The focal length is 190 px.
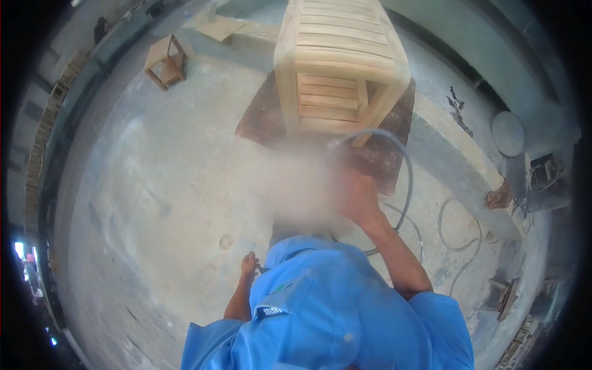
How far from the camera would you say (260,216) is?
1.349 meters

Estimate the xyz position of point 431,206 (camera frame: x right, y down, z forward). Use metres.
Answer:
(1.155, 0.174, 1.347)

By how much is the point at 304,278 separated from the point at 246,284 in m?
0.295

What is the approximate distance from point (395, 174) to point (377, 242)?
52.0 centimetres

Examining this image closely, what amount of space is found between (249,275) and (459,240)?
1840 millimetres

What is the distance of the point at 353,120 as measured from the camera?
63.7 centimetres

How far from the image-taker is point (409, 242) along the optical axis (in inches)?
51.63

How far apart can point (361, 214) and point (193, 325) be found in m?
0.408

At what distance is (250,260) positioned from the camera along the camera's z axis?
627 millimetres

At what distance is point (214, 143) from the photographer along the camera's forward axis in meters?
1.439

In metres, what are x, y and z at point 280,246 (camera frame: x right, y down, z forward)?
(-0.054, 0.186, 0.564)

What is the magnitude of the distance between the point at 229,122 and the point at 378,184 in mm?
1289

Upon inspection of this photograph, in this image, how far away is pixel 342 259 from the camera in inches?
15.86

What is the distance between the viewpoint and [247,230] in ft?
4.408

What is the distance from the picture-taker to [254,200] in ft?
4.503

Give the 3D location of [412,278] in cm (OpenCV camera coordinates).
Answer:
(21.9, 17.7, 28.3)

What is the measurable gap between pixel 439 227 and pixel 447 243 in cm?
19.4

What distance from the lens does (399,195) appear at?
4.317 ft
